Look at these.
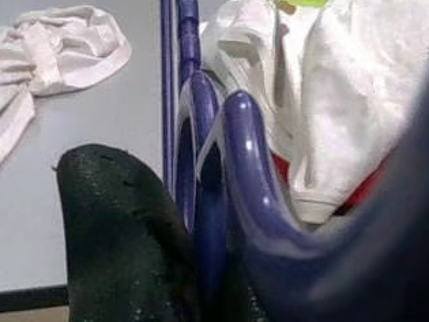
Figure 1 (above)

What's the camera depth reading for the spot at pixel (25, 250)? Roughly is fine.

317 mm

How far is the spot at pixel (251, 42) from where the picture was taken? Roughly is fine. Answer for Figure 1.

482 mm

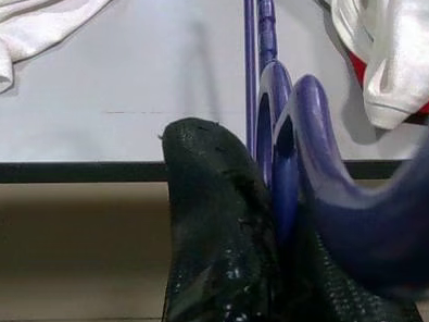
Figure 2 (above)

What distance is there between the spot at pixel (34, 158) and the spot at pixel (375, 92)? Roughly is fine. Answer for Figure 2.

190 mm

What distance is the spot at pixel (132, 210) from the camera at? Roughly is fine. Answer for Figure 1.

72 mm

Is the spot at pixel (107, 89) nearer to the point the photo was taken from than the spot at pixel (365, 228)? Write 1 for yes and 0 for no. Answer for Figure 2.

0

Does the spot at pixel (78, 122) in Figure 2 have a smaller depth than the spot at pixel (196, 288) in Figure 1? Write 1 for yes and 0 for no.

0

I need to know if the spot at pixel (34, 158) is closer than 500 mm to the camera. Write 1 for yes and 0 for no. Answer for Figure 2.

1

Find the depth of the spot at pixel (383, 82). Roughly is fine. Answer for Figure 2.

239 mm

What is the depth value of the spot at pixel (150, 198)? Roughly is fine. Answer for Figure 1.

76 mm

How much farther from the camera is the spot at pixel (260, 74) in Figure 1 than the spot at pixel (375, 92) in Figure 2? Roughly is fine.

225 mm

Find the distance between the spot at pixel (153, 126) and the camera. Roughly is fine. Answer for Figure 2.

260 mm

